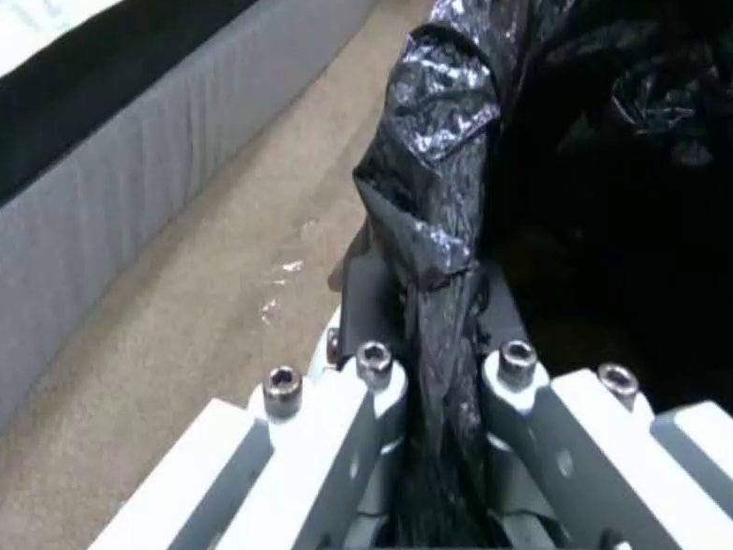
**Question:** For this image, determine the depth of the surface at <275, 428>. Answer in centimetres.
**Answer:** About 8.9 centimetres

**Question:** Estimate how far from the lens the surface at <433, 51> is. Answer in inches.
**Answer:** About 4.4 inches

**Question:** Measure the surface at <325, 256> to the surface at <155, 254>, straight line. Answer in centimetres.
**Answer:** About 24.2 centimetres

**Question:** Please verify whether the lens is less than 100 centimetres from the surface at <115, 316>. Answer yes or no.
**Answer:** Yes

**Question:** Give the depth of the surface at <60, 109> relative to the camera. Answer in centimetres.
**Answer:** About 44.3 centimetres

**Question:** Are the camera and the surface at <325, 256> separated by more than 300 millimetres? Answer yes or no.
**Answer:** Yes

